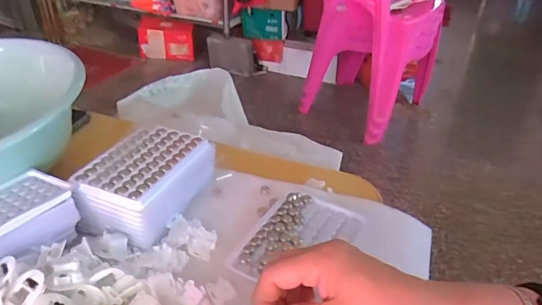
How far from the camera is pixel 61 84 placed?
0.582m

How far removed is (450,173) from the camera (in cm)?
177.8

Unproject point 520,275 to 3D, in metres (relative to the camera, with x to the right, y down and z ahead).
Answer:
(0.756, 0.373, 1.316)

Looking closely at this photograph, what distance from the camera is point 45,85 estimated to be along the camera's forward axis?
0.581m

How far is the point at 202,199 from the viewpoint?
0.464m

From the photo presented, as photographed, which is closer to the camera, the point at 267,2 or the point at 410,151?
the point at 410,151

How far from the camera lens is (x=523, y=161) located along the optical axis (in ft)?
6.130

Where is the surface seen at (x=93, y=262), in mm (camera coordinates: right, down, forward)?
(-147, 91, 361)

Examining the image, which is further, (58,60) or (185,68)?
(185,68)

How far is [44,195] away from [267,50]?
7.896ft

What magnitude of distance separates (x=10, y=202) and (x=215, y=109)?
1.704 feet

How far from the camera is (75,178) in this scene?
41.2 centimetres

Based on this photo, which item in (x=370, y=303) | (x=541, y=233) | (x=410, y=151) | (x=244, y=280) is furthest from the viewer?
(x=410, y=151)

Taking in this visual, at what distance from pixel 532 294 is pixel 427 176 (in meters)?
1.501

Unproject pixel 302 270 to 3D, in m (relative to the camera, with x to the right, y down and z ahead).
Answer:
(0.021, 0.079, 0.290)

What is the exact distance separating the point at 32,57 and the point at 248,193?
0.337 meters

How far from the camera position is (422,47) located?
6.092 feet

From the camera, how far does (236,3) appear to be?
2.449 m

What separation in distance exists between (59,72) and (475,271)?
4.195 feet

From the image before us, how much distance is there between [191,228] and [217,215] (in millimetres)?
33

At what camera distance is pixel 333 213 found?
0.448m

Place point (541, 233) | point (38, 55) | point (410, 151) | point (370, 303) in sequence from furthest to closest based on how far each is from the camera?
1. point (410, 151)
2. point (541, 233)
3. point (38, 55)
4. point (370, 303)
